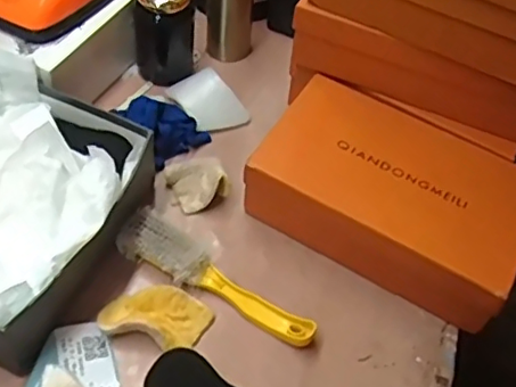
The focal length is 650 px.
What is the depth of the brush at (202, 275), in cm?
68.1
